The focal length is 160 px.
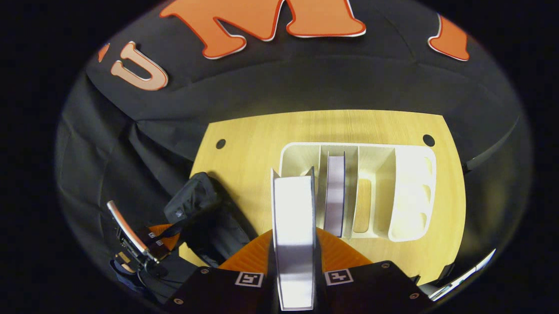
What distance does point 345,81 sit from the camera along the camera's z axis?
0.379 metres

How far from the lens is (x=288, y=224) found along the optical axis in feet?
0.377

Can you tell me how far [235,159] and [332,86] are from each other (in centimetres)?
46.5

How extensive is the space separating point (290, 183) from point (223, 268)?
0.087 metres

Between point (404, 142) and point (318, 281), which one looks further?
point (404, 142)

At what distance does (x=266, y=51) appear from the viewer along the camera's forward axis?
0.304 m

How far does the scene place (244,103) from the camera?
57.1cm

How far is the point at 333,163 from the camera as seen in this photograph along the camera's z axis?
274 mm

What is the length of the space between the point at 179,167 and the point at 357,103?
1083mm

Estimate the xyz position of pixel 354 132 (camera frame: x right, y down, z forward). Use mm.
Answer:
(258, -100, 511)

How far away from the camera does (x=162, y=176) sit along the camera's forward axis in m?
0.817

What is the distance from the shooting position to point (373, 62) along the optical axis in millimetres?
277

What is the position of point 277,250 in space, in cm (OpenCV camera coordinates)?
(-0.2, 8.3, 10.7)

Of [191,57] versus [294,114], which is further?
[294,114]

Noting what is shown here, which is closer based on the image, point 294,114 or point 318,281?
point 318,281

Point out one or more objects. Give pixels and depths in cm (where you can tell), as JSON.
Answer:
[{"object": "schoolbag", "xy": [198, 209]}, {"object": "book", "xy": [294, 229], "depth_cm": 11.3}, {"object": "bookshelf", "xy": [408, 194], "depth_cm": 25.2}, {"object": "table", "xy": [248, 149], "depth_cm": 62.8}]

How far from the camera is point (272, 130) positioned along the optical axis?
2.063ft

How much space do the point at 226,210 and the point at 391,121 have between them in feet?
2.217
